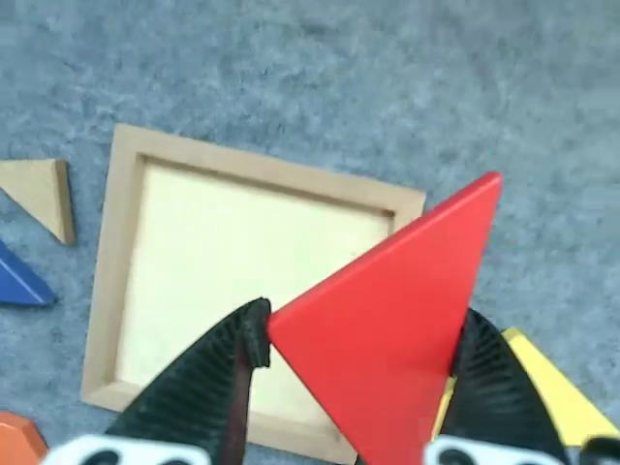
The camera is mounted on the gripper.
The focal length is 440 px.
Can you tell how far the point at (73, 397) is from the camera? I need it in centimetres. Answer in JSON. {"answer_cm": 20}
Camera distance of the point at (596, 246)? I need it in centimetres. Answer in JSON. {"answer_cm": 17}
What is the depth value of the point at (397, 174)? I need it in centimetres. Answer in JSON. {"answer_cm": 17}
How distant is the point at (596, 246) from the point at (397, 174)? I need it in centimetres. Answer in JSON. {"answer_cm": 8}
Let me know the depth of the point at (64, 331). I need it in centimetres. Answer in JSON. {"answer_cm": 19}
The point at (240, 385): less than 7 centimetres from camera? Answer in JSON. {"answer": false}
